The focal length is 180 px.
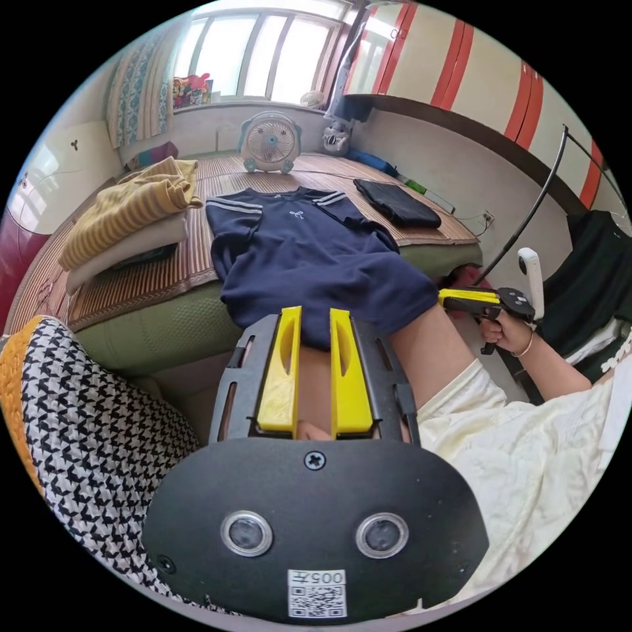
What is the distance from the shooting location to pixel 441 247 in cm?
65.0

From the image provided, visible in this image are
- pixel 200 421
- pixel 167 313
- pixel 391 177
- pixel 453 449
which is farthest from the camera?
pixel 391 177

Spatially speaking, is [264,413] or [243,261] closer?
[264,413]

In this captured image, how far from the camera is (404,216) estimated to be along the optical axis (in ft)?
1.893

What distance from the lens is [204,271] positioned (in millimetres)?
318

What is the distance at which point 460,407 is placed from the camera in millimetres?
217

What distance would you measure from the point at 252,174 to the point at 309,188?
1.140ft

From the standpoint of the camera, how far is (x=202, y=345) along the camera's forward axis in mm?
325

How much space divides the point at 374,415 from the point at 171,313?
0.374 meters

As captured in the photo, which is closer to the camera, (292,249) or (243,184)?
(292,249)

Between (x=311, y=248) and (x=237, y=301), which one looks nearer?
(x=237, y=301)

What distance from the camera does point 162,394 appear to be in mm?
432

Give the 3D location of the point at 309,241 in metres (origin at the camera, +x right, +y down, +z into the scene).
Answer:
(-0.022, -0.193, 0.433)

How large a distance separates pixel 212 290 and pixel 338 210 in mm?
482

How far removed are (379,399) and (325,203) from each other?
0.674m

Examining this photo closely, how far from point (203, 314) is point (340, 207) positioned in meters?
0.547

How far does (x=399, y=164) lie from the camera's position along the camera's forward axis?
4.228 feet

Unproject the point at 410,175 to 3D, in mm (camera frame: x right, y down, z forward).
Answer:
(845, -1332, 1271)

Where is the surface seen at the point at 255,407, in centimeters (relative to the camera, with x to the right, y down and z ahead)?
(-2.5, 3.4, 6.6)

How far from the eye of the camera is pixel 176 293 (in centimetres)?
29.0

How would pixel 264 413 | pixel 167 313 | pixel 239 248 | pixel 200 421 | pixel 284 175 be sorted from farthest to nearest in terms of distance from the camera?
pixel 284 175, pixel 200 421, pixel 239 248, pixel 167 313, pixel 264 413

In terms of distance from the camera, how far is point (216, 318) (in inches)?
12.79
